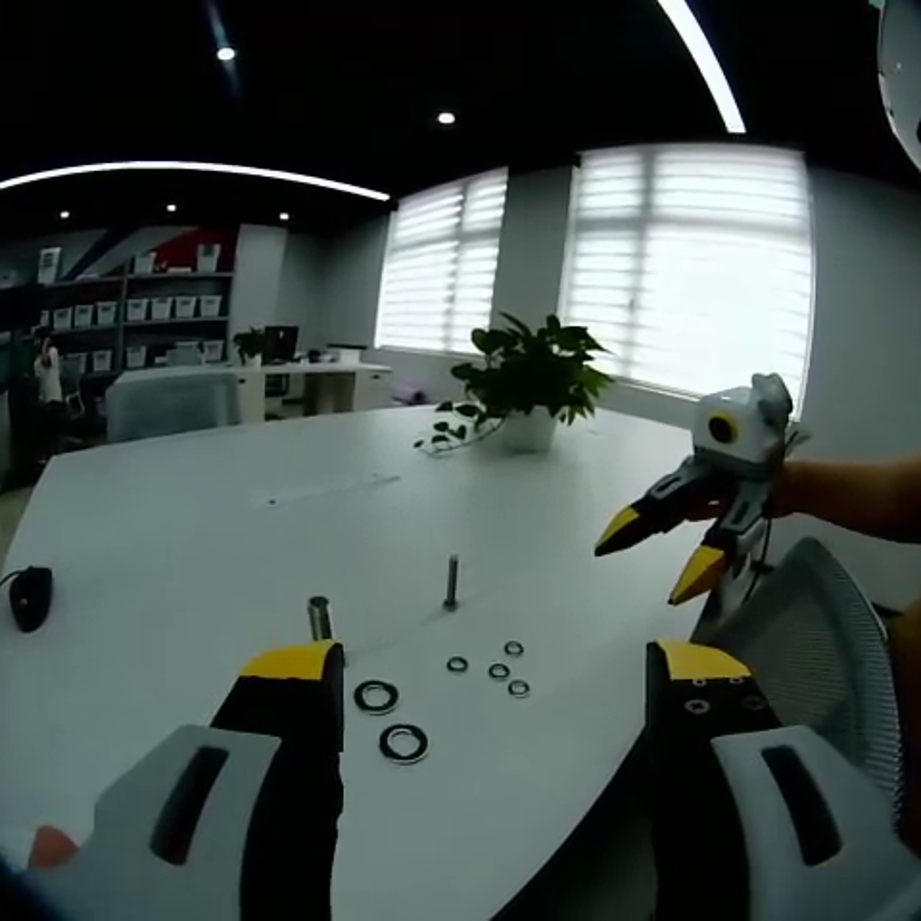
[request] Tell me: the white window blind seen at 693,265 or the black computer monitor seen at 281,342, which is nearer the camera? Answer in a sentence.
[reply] I'd say the white window blind.
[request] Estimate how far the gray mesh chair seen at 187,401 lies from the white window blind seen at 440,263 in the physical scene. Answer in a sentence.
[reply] I get 3.229 meters.
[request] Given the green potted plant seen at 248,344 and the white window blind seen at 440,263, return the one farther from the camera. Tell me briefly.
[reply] The white window blind.
